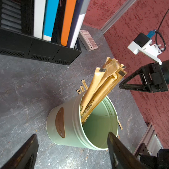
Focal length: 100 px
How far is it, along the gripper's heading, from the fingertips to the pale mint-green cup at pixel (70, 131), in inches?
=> 2.2
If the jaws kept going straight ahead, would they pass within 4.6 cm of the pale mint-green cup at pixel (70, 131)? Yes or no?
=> No.
